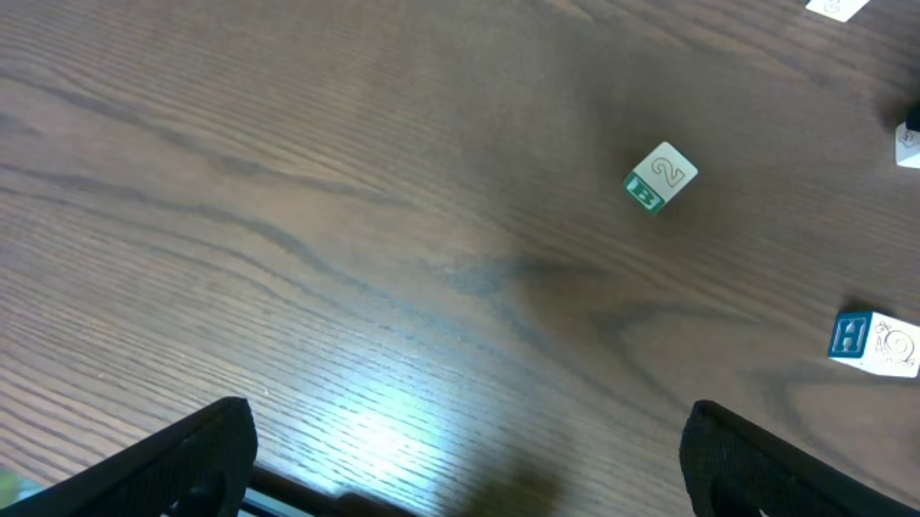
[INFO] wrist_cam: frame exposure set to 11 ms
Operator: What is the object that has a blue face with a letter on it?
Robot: It is a small toy block with white and blue faces.
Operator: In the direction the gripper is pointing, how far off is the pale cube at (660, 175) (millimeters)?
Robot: 218
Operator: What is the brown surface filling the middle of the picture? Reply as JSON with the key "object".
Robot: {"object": "wood-grain surface"}
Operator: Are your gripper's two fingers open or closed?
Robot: Open
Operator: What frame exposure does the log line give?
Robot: 11 ms
